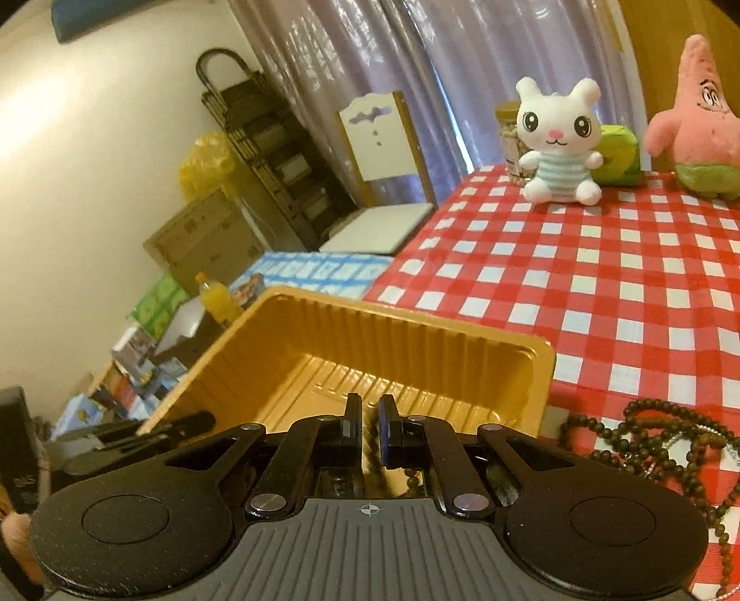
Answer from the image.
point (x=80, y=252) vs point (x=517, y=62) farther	point (x=80, y=252)
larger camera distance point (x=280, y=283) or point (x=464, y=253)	point (x=280, y=283)
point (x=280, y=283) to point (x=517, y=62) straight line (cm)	130
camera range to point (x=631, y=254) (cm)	31
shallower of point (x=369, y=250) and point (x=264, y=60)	point (x=369, y=250)
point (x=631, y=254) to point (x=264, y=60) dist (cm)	230
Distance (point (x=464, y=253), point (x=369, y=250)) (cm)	90
